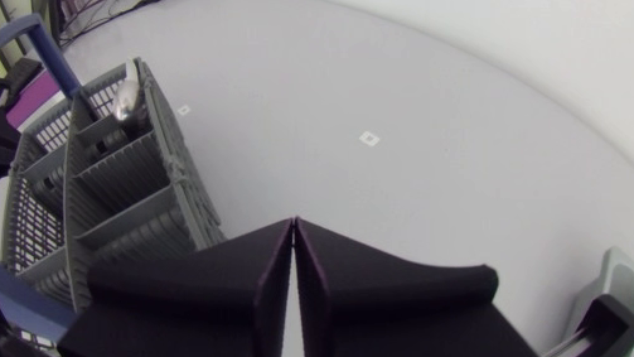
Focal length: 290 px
The spot at pixel (x=401, y=38) is at a depth of 413 millimetres.
Measured from the camera, the spot at pixel (x=444, y=250) is 220 millimetres away.
The range from the camera to the spot at pixel (x=245, y=201) is 257 millimetres.
